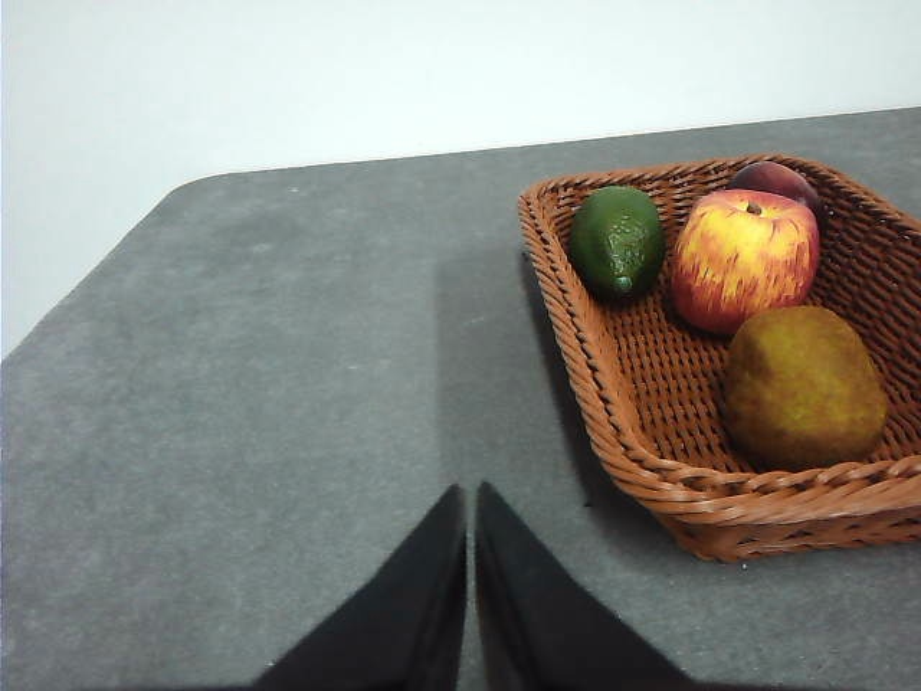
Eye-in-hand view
To crop this photo so the golden fruit is cut out but the green avocado stays in, which side should be trimmed: right or left?

right

Tap the green avocado on its right side, camera view. Does the green avocado end up closer or farther, relative to the golden fruit?

farther

If the camera were focused on the green avocado, would switching to the golden fruit mean focusing nearer?

yes

Towing the golden fruit and the dark plum away from the lens together, is the golden fruit the trailing one?

yes

